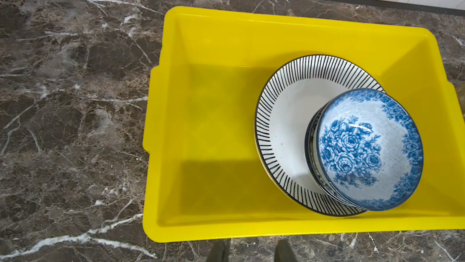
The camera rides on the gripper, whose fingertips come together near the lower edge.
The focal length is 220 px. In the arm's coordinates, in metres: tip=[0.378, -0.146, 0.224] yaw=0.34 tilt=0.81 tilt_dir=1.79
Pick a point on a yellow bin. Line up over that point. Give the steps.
Yellow bin: pixel (214, 196)
Where the gripper would land: (231, 234)
Offset right in the picture ~ -0.019 m
Offset up in the picture ~ 0.037 m
Picture right, in the arm's axes = (cos(yaw), sin(yaw)) = (cos(0.34), sin(0.34)) = (0.943, 0.333)
Picture up, in the arm's axes = (-sin(yaw), cos(yaw)) = (-0.333, 0.943)
Move = offset right * picture right + offset up * picture up = -0.019 * (0.943, 0.333) + 0.037 * (-0.333, 0.943) = (-0.030, 0.029) m
Goal = tip + move = (0.378, -0.146) + (-0.030, 0.029) = (0.348, -0.117) m
Distance to move = sqrt((-0.030)**2 + 0.029**2) = 0.042 m
Lined up to begin with (within 0.02 m)? 0.042 >= 0.02, so no
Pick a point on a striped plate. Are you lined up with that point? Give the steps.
Striped plate: pixel (314, 78)
Where the gripper would land: (231, 234)
Offset right in the picture ~ 0.118 m
Offset up in the picture ~ 0.190 m
Picture right, in the arm's axes = (cos(yaw), sin(yaw)) = (cos(0.34), sin(0.34)) = (0.943, 0.333)
Picture up, in the arm's axes = (-sin(yaw), cos(yaw)) = (-0.333, 0.943)
Move = offset right * picture right + offset up * picture up = 0.118 * (0.943, 0.333) + 0.190 * (-0.333, 0.943) = (0.048, 0.218) m
Goal = tip + move = (0.378, -0.146) + (0.048, 0.218) = (0.426, 0.072) m
Distance to move = sqrt(0.048**2 + 0.218**2) = 0.223 m
Lined up (within 0.02 m)? 0.223 >= 0.02, so no
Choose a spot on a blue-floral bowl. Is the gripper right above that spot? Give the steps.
Blue-floral bowl: pixel (363, 149)
Where the gripper would land: (231, 234)
Offset right in the picture ~ 0.160 m
Offset up in the picture ~ 0.086 m
Picture right, in the arm's axes = (cos(yaw), sin(yaw)) = (cos(0.34), sin(0.34)) = (0.943, 0.333)
Picture up, in the arm's axes = (-sin(yaw), cos(yaw)) = (-0.333, 0.943)
Move = offset right * picture right + offset up * picture up = 0.160 * (0.943, 0.333) + 0.086 * (-0.333, 0.943) = (0.122, 0.134) m
Goal = tip + move = (0.378, -0.146) + (0.122, 0.134) = (0.500, -0.012) m
Distance to move = sqrt(0.122**2 + 0.134**2) = 0.181 m
Lined up (within 0.02 m)? 0.181 >= 0.02, so no
